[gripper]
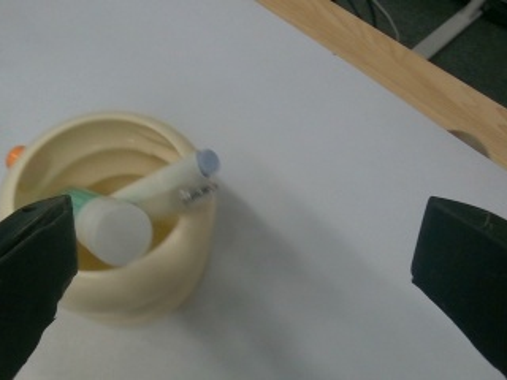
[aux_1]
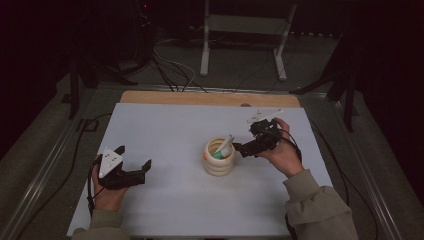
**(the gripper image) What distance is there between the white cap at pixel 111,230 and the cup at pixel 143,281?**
1.0 in

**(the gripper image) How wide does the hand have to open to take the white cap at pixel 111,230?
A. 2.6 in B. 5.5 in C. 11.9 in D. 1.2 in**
D

